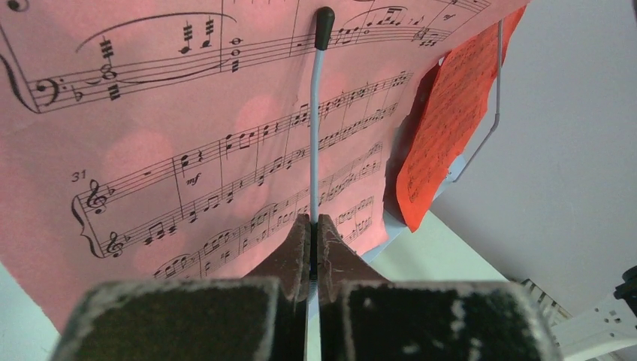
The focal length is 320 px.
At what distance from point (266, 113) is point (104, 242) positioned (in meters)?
0.065

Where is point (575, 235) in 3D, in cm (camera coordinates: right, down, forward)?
(59.2, 12.4, 74.2)

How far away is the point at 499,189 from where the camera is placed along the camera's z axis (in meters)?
0.833

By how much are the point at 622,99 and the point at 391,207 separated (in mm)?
623

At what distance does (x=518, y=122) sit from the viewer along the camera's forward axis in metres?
0.748

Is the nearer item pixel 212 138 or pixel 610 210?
pixel 212 138

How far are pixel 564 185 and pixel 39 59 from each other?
0.898 m

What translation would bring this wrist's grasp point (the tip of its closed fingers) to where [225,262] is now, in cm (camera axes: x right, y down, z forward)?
(-4.3, 2.0, 0.2)

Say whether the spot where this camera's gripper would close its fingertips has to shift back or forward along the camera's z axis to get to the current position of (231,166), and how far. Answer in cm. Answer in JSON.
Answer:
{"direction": "back", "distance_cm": 3.1}

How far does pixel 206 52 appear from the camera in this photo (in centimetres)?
8.6

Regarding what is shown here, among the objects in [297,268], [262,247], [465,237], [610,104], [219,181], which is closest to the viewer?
[297,268]

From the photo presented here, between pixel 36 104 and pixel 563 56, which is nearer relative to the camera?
pixel 36 104

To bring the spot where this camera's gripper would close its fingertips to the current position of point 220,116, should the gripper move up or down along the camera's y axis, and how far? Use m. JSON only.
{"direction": "up", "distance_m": 0.038}

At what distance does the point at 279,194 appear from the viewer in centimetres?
15.5

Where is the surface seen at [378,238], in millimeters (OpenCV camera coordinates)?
(52, 50, 283)

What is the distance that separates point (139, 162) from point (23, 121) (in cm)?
2.7

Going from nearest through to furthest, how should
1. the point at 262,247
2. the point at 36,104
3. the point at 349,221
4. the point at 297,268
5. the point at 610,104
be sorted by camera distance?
1. the point at 36,104
2. the point at 297,268
3. the point at 262,247
4. the point at 349,221
5. the point at 610,104

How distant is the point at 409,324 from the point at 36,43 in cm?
8.1

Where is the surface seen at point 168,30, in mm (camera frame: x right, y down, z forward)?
(-36, -36, 76)

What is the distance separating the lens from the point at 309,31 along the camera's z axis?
0.360 ft

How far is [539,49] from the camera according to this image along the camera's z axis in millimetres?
669

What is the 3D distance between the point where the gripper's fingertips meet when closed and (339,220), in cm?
7.7

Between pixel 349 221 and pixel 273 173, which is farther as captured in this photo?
pixel 349 221

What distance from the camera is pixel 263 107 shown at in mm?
114

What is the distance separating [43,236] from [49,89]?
0.123 feet

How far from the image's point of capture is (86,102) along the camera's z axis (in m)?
0.071

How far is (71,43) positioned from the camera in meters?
0.066
